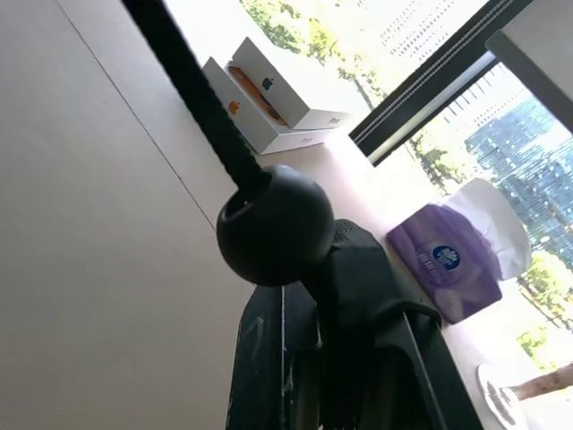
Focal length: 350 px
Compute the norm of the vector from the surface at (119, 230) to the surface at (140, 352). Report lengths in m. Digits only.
0.073
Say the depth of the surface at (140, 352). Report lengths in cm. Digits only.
16.5
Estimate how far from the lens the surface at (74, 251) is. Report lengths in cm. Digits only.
17.8
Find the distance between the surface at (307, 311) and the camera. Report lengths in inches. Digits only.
2.6
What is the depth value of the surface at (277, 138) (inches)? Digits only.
15.6
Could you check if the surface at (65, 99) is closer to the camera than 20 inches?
yes
